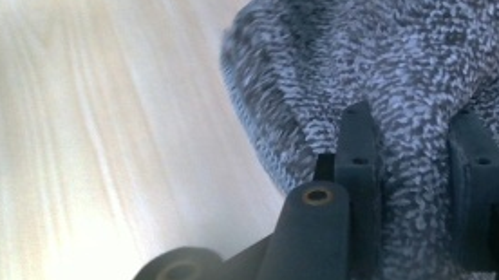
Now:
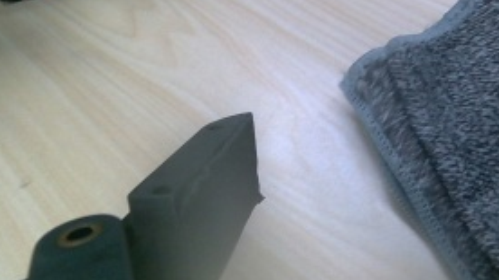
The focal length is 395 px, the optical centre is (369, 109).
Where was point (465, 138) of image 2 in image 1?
moved
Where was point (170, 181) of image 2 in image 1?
on the gripper
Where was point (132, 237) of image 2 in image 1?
on the gripper
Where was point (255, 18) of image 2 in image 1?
out of view
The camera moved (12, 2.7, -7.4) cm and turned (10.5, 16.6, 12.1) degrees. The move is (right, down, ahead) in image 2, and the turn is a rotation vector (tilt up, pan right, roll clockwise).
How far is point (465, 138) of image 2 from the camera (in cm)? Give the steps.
In image 1: it moved, so can't triangulate
Depth ≈ 14.9 cm
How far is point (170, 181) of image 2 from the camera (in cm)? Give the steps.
In image 1: it moves with the camera, so can't triangulate
Depth ≈ 6.7 cm
